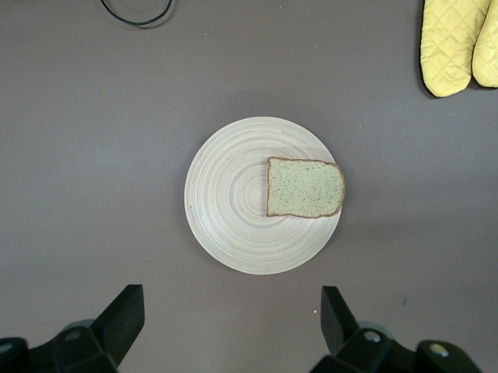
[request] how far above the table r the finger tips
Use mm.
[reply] 453
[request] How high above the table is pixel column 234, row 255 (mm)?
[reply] 23
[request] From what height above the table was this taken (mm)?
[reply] 612
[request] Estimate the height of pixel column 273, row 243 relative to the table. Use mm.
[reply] 19
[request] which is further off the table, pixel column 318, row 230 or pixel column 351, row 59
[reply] pixel column 318, row 230
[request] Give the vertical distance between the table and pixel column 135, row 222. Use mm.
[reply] 0
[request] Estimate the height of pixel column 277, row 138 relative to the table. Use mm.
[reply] 26
